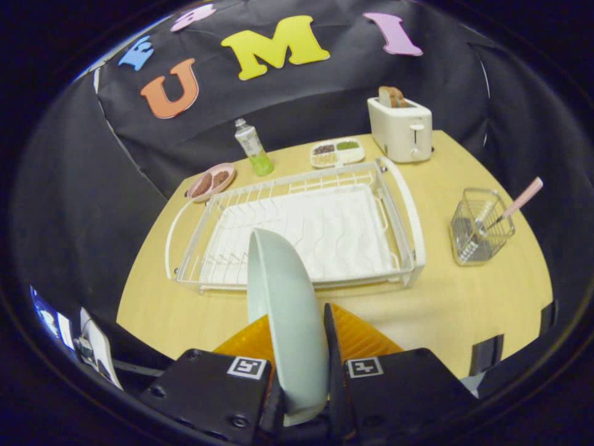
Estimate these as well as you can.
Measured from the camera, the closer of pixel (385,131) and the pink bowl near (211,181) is pixel (385,131).
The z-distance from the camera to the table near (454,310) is 0.182 m.
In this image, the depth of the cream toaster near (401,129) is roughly 0.366 m.
